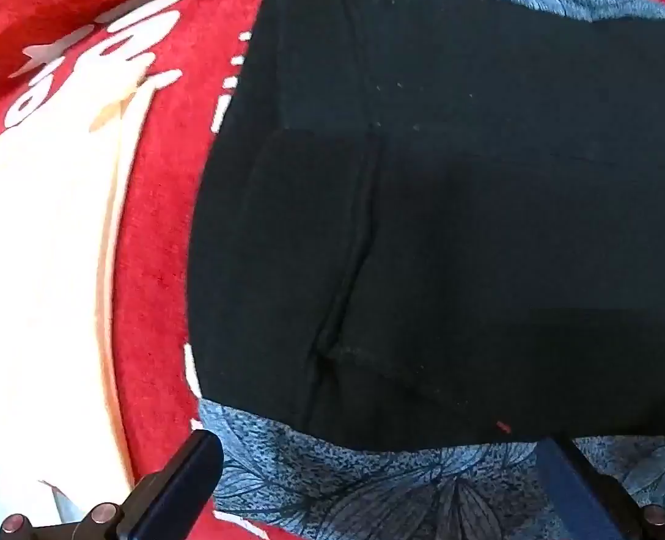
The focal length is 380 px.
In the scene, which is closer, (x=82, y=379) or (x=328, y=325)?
(x=328, y=325)

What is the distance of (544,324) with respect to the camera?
0.527 ft

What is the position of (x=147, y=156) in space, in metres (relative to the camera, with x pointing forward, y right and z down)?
(0.252, -0.140, -0.089)

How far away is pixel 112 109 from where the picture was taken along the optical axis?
26.8cm

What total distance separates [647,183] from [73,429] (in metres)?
0.42

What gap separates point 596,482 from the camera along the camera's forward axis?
64 mm

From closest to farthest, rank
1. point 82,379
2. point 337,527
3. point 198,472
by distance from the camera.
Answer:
point 198,472, point 337,527, point 82,379

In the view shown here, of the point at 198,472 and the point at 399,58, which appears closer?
the point at 198,472

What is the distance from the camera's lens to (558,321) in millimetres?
160

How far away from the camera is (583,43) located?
17.7 cm

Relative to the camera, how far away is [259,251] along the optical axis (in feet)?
0.57

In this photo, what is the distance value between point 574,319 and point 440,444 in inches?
3.62

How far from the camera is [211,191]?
186 mm

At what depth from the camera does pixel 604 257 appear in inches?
6.36

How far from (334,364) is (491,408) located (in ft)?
0.26

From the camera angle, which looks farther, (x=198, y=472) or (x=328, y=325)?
(x=328, y=325)

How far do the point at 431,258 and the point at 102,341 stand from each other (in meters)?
0.22

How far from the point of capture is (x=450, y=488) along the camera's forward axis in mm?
155

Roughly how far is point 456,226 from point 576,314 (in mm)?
76

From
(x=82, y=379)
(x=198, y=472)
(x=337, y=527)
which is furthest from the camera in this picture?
(x=82, y=379)

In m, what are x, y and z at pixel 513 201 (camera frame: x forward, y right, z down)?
(0.171, 0.088, -0.036)

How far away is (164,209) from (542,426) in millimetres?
266

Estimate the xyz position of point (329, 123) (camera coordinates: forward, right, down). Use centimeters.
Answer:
(19.2, -0.3, -7.9)
